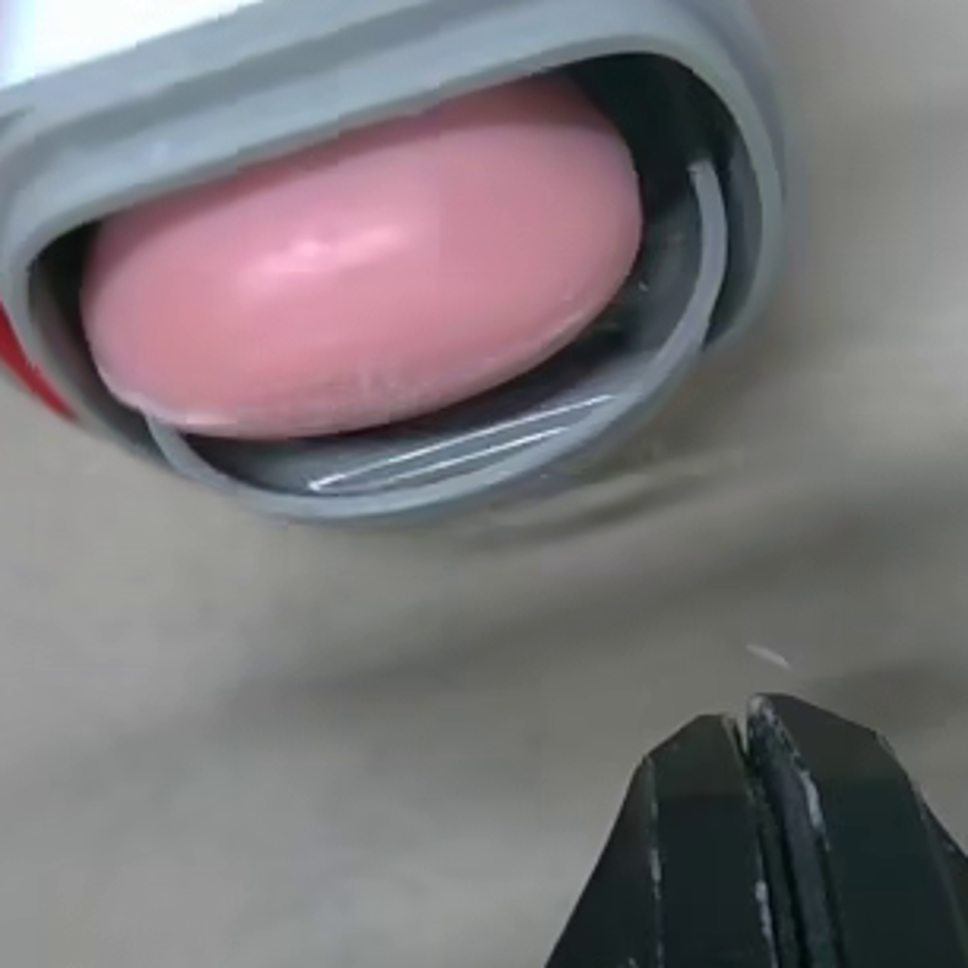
Question: From the image, estimate how long the pink soap bar really is.
Answer: about 4.8 cm

Question: Quick check: width of the pink soap bar?
Answer: about 2.2 cm

Question: How far is the case from me, looking through this camera?
Answer: about 9.6 cm

Question: What's the depth of the pink soap bar in this frame?
Answer: about 9.8 cm

Question: Please compute the straight-line distance between the case and the pink soap bar.
Answer: about 1.5 cm

